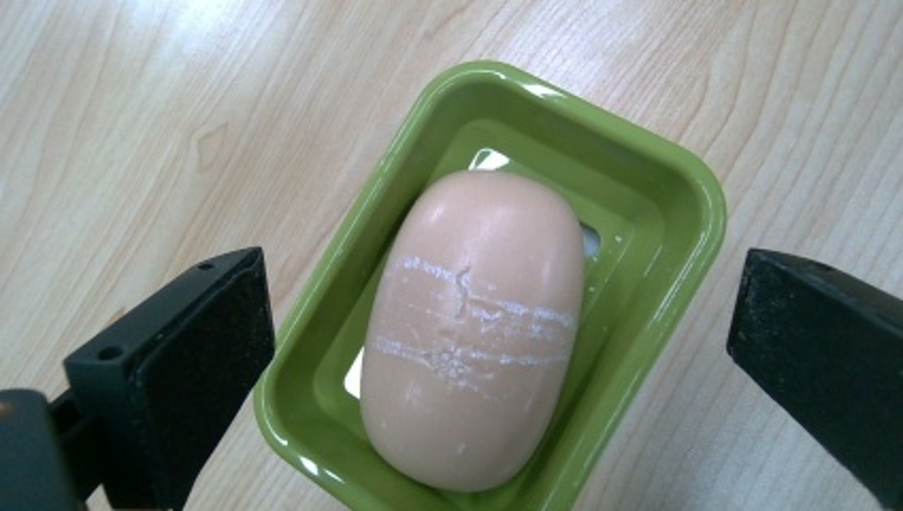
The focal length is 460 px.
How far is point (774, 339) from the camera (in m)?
0.08
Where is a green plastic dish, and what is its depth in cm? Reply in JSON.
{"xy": [493, 120], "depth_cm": 14.7}
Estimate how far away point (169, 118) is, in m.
0.19
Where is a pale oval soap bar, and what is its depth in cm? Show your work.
Pixel: (471, 333)
Edge pixels: (430, 485), (513, 174)
Apparent size = √((513 − 430)² + (485 − 174)²) = 322 px
True size ≈ 8.9 cm
Depth = focal length × true size / apparent size = 460 × 8.9 / 322 = 12.7 cm
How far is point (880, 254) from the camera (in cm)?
14.3
